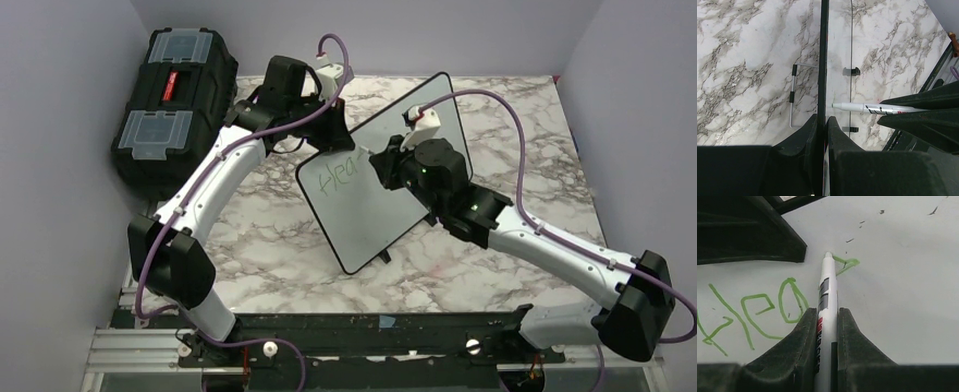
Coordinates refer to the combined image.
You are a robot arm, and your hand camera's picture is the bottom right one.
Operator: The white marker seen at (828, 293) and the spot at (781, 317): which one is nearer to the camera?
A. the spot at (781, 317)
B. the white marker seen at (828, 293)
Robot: B.
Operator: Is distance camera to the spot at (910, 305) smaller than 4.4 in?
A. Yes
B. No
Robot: B.
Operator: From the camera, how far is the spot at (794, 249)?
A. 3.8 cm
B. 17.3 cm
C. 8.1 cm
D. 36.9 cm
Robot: B.
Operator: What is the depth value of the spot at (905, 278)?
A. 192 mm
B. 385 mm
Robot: A.
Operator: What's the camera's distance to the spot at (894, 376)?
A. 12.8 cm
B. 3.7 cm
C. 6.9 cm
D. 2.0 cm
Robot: B.
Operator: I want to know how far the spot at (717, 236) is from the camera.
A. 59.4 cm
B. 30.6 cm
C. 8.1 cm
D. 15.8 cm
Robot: D.
